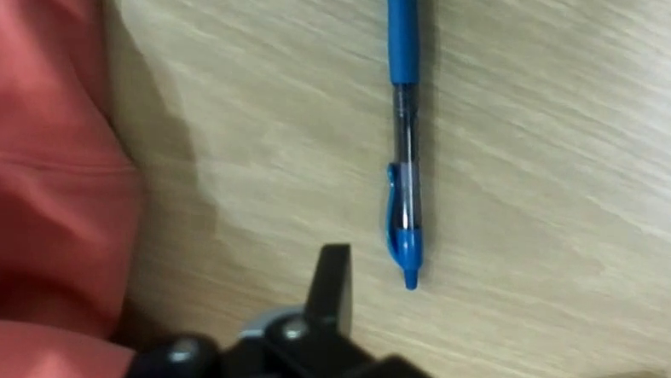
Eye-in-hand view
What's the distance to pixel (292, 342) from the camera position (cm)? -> 11.2 centimeters, roughly.
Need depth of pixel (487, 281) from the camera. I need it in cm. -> Its depth is about 26.6 centimeters.
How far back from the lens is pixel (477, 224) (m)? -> I'd estimate 0.258 meters.
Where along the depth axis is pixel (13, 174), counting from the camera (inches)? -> 9.0 inches or so.
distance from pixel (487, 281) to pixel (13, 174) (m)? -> About 0.185 meters.
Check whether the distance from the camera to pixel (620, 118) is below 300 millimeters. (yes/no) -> yes
